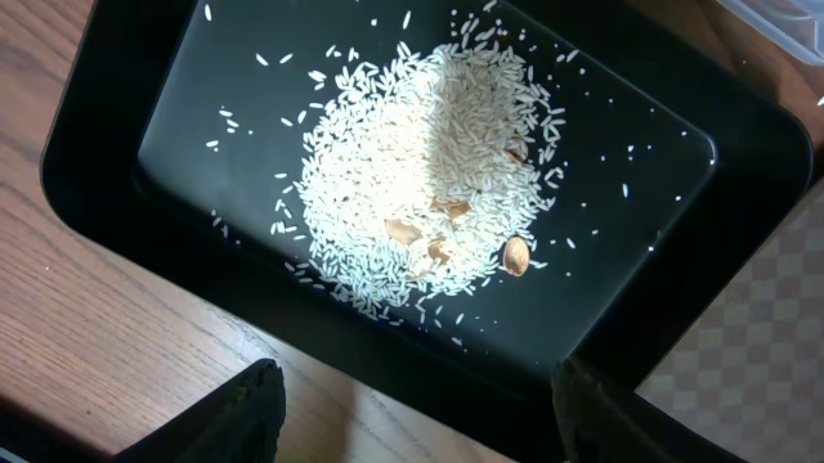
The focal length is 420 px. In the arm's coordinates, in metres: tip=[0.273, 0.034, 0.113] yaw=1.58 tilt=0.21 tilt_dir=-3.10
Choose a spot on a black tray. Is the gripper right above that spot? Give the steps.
Black tray: pixel (135, 199)
Going straight down, the gripper lands at: (415, 243)
Gap right in the picture ≈ -0.141 m
Gap up in the picture ≈ 0.020 m
Picture right, in the arm's axes = (cos(yaw), sin(yaw)) = (cos(1.58), sin(1.58)) = (-0.009, 1.000)
Picture up, in the arm's axes = (-sin(yaw), cos(yaw)) = (-1.000, -0.009)
Move = gap right × picture right + gap up × picture up = -0.141 × (-0.009, 1.000) + 0.020 × (-1.000, -0.009) = (-0.019, -0.141) m
Goal = tip + move = (0.273, 0.034) + (-0.019, -0.141) = (0.254, -0.107) m
Length of the move = √((-0.019)² + (-0.141)²) = 0.142 m
Lined up (within 0.02 m)? 0.142 ≥ 0.02, so no
